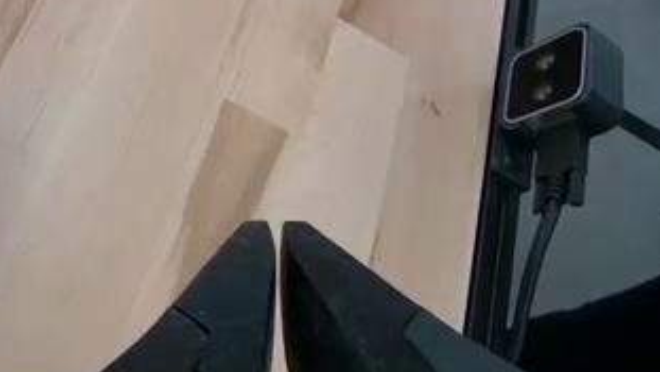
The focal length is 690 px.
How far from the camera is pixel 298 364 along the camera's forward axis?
9.1 centimetres

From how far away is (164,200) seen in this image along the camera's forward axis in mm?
253

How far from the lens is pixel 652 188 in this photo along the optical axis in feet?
6.359

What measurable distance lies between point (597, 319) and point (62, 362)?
82.2 centimetres

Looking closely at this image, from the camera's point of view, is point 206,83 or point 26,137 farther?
point 206,83

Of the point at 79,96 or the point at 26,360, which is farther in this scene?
the point at 79,96

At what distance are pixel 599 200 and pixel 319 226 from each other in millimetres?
1656

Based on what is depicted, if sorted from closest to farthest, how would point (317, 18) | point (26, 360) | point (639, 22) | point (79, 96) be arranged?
point (26, 360) < point (79, 96) < point (317, 18) < point (639, 22)

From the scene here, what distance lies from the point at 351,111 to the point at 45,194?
142 mm

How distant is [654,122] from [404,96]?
191.0 cm

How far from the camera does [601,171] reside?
1.854 metres

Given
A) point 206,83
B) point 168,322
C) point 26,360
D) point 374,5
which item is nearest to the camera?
point 168,322

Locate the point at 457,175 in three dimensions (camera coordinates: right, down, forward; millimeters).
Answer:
(58, -6, 337)

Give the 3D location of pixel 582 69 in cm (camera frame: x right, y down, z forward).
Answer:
(11.1, -5.3, 32.4)

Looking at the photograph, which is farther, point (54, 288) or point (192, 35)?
point (192, 35)

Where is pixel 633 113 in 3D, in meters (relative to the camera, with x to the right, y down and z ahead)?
(0.812, -0.202, 2.005)

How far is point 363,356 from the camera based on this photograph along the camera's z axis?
0.222 feet

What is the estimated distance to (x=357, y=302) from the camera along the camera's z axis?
78 millimetres

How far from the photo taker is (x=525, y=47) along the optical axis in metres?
0.390

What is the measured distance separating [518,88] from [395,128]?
71 millimetres

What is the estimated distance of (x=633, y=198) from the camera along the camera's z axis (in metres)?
1.881

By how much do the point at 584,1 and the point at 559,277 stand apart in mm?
863

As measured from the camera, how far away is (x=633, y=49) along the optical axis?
82.82 inches
